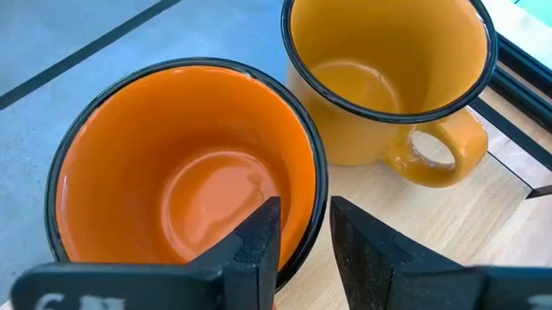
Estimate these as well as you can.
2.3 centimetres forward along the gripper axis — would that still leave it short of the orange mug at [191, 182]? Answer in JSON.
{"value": true}

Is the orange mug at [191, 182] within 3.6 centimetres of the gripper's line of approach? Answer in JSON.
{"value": false}

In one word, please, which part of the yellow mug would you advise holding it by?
Handle

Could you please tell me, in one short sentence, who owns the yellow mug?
I'm sorry, but I can't tell from the photo who owns it.

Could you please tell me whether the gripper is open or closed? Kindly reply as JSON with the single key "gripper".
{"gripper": "open"}

